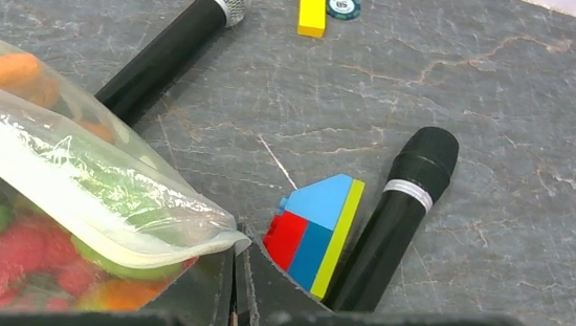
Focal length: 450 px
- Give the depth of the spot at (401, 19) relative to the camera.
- roughly 49.5 centimetres
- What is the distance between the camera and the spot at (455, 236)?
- roughly 37.6 centimetres
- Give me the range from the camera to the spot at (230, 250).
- roughly 11.6 centimetres
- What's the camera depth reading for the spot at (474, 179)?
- roughly 40.7 centimetres
